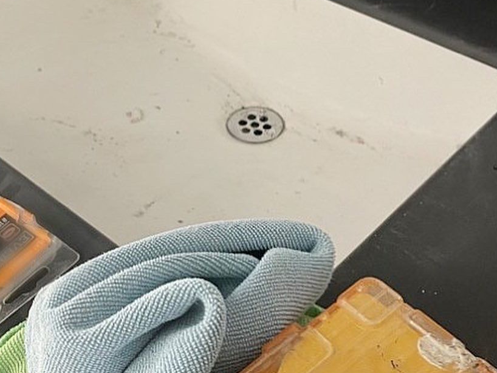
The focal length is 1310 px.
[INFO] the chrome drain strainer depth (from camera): 145 centimeters
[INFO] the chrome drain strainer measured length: 6 centimeters
